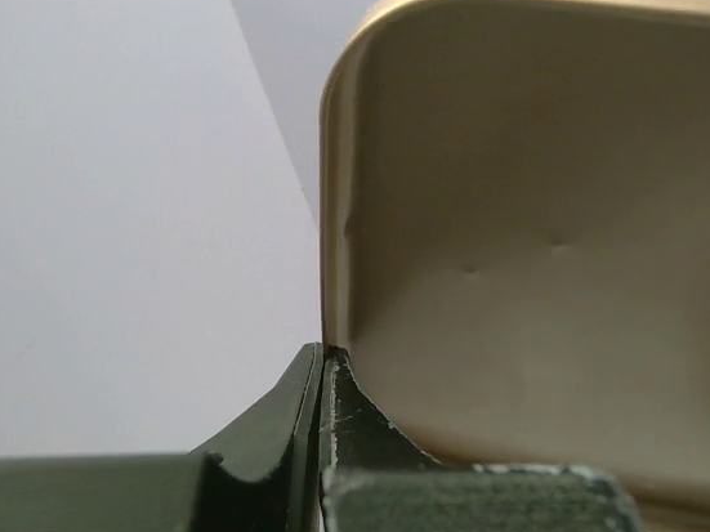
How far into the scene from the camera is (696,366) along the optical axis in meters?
0.159

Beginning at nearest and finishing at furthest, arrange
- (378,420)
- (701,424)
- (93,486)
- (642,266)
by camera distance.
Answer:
(93,486) < (378,420) < (642,266) < (701,424)

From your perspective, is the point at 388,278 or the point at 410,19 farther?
the point at 388,278

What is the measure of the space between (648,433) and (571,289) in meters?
0.071

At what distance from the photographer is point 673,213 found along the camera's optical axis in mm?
136

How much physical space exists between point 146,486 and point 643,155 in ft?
0.447

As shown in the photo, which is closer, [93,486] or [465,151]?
[93,486]

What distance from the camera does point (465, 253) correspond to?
14.6 cm

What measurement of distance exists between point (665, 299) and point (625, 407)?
0.044 metres

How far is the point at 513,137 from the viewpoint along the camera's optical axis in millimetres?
131

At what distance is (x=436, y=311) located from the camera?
156 mm

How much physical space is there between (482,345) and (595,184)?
0.059 m

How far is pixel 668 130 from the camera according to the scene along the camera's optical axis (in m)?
0.126

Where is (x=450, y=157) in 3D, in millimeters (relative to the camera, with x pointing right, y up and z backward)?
(25, 29, -134)

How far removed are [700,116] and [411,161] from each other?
2.84 inches

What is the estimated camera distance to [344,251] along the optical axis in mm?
148

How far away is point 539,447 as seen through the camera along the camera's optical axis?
182mm

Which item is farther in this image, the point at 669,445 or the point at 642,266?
the point at 669,445

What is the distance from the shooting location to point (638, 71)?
0.396 feet

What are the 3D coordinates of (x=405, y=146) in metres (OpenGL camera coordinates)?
(0.013, 0.032, -0.134)

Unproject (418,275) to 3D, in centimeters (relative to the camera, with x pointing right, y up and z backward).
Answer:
(1.9, -0.3, -15.1)

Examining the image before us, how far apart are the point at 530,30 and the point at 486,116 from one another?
0.022 m

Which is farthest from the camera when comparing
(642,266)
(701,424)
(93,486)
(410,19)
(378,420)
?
(701,424)
